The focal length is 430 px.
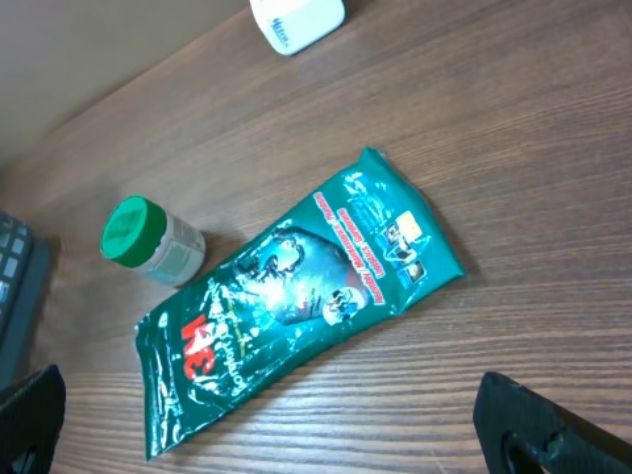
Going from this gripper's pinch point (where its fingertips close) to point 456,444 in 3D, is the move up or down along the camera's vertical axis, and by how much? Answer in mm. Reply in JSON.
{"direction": "down", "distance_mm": 85}

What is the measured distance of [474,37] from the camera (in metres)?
0.38

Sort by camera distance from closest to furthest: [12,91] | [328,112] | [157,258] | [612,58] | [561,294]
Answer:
[561,294]
[612,58]
[157,258]
[328,112]
[12,91]

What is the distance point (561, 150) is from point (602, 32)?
9.7cm

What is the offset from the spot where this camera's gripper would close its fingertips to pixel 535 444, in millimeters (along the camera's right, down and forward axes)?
(49, 2, -15)

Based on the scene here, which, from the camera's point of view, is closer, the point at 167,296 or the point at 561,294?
the point at 561,294

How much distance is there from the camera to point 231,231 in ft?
1.40

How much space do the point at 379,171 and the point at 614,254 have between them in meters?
0.16

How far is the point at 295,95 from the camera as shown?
0.46m

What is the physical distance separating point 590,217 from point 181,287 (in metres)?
0.34

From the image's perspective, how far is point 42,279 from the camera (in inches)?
22.85

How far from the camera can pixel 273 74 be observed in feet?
1.65

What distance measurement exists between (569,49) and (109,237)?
1.318 feet

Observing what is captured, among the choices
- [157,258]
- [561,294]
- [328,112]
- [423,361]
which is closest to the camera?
[561,294]

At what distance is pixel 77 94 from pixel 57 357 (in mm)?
500

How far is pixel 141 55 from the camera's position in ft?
2.22

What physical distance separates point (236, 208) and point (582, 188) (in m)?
0.29

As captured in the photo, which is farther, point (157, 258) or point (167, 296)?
point (167, 296)

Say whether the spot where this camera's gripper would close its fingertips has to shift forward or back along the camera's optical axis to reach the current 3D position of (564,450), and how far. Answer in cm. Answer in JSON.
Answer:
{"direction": "back", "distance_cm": 2.3}

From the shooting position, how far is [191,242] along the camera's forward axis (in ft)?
1.33

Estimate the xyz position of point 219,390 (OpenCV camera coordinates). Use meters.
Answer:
(-0.076, 0.120, 0.328)

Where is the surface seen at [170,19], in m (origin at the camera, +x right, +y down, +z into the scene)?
(-0.221, -0.331, 0.623)

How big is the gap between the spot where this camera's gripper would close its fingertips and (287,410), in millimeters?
240

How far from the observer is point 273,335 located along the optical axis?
0.33 m

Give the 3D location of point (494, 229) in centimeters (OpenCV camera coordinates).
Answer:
(11.7, -0.5, 29.8)

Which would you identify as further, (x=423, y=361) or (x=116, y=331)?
(x=116, y=331)

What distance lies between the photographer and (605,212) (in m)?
0.27
